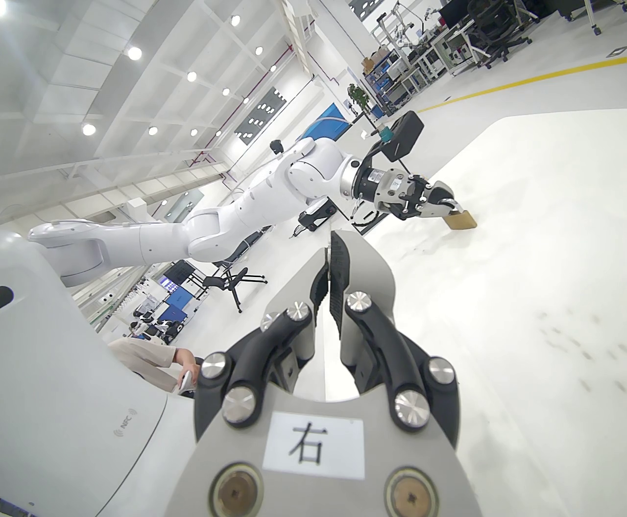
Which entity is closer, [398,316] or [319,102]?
[398,316]

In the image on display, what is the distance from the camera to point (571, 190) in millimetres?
263

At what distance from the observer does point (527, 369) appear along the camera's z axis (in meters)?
0.188

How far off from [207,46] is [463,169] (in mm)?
5386

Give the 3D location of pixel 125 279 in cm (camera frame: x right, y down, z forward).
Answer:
(-417.4, 68.2, 487.2)

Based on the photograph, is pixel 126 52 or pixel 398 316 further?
pixel 126 52

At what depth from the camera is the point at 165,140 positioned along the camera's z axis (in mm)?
5100

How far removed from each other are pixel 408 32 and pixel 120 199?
7.173 m

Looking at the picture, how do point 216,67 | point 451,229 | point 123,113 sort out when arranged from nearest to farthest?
1. point 451,229
2. point 123,113
3. point 216,67

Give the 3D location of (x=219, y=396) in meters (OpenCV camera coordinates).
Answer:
(-0.026, 0.040, 0.061)

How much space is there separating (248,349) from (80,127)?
4985mm

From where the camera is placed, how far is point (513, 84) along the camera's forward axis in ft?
7.659

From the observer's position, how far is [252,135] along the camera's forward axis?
6072mm

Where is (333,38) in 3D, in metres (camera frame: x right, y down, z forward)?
(0.354, -4.370, 4.664)

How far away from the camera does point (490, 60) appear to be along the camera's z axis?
3345mm

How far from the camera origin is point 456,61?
4.246 metres

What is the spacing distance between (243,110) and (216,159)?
1.438 meters

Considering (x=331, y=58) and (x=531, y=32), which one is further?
(x=331, y=58)

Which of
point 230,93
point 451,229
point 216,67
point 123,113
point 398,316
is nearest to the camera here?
point 398,316

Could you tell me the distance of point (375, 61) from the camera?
4.899 meters

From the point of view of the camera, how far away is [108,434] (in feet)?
0.884

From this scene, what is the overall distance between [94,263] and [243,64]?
6438 mm

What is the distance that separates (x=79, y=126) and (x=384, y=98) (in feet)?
19.193
